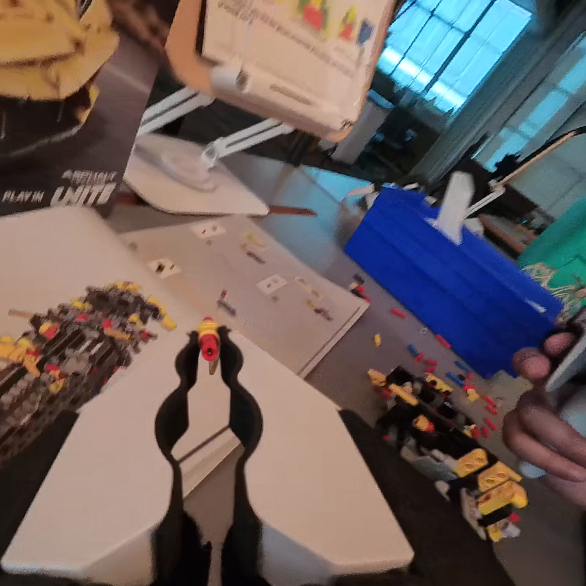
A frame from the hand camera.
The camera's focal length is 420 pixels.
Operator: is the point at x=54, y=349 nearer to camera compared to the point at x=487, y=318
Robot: yes
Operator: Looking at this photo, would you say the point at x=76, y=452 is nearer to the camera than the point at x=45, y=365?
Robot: yes
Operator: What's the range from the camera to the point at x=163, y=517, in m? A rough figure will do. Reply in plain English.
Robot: About 0.06 m from the camera.
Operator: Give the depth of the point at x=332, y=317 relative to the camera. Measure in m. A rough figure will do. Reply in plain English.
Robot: Its depth is about 0.46 m.
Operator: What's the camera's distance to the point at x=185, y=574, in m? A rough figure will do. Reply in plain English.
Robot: Somewhere near 0.16 m.
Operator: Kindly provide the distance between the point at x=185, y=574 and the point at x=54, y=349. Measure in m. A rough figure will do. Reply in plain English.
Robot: Roughly 0.13 m.
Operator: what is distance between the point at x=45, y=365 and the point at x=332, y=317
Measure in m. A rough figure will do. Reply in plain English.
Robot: I'd say 0.32 m.
